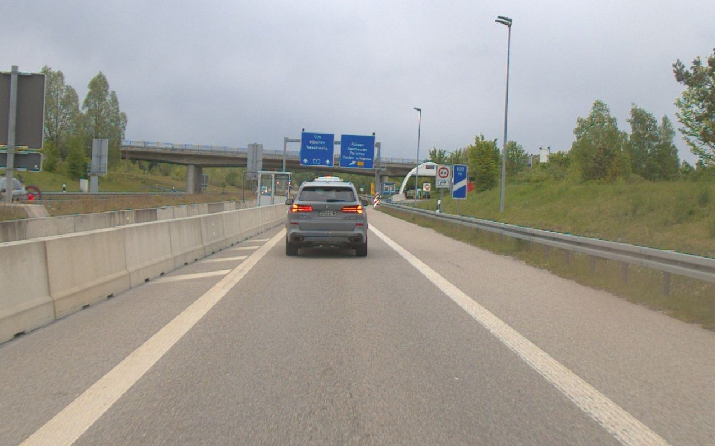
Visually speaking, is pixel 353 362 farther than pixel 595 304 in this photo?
No

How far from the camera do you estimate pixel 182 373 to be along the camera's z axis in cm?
771

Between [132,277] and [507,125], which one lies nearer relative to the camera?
[132,277]

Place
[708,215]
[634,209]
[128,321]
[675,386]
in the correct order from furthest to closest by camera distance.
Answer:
1. [634,209]
2. [708,215]
3. [128,321]
4. [675,386]

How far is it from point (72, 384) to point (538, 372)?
3.91 m

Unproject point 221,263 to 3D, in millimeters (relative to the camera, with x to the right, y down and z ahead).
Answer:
(-2886, 826, 19271)

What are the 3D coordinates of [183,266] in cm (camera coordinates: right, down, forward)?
(-347, 84, 1811)

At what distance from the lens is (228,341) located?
933 centimetres

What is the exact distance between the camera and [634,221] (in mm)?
30503

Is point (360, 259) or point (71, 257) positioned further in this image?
point (360, 259)

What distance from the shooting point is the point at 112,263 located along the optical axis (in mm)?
13022

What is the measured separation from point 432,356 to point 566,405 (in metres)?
2.10

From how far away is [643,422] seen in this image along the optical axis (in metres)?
6.25

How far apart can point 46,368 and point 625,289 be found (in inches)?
395

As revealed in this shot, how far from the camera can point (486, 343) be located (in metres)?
9.44

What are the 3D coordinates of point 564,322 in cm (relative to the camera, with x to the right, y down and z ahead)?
(252, 116, 1110)

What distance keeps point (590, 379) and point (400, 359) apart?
1.80m

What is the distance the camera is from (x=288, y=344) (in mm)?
9302

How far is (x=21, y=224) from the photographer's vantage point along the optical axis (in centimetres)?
1803

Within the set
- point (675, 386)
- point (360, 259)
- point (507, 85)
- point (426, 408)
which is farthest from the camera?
point (507, 85)

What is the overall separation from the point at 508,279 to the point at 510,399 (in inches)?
394

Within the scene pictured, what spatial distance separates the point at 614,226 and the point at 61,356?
25.0 metres

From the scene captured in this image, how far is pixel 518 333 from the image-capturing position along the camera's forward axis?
1018 cm
